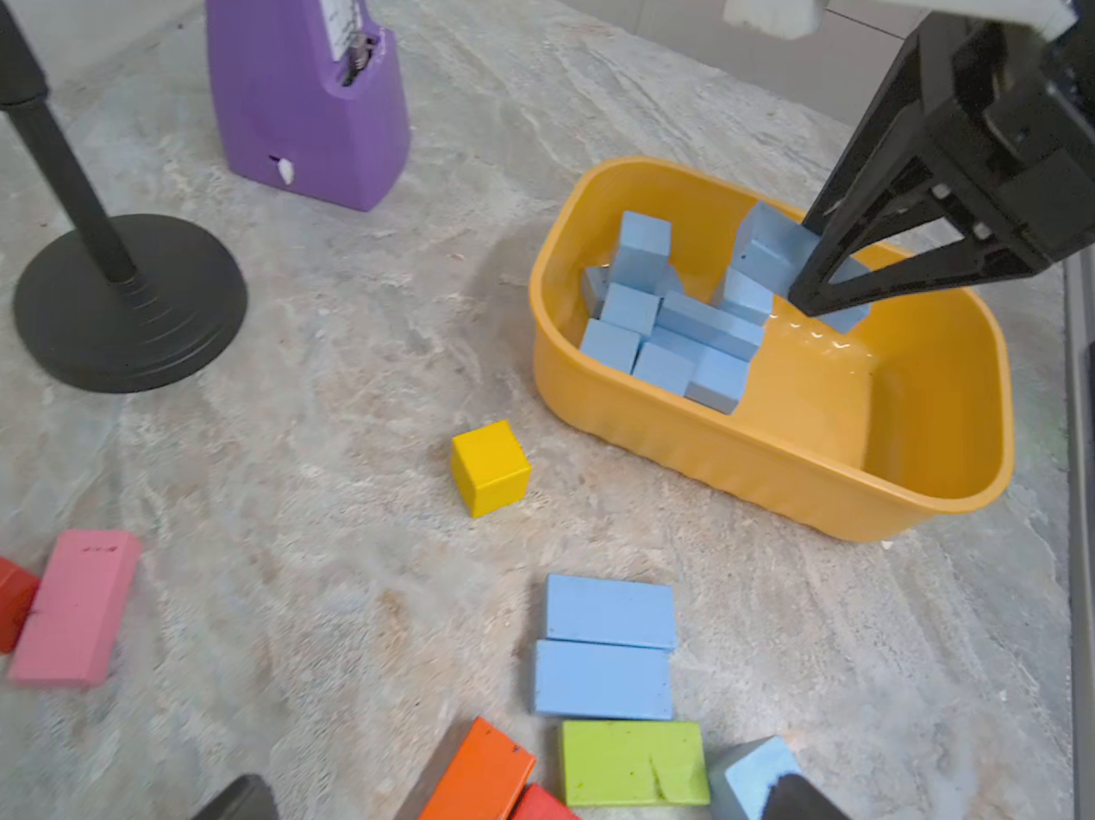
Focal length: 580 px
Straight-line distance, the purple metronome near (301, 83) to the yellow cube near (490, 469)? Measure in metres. ~0.227 metres
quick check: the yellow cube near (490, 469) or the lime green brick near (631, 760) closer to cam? Pretty sure it's the lime green brick.
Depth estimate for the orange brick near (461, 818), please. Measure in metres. Somewhere near 0.213 metres.
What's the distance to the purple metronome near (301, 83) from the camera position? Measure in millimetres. It's roughly 314 millimetres from the lens.
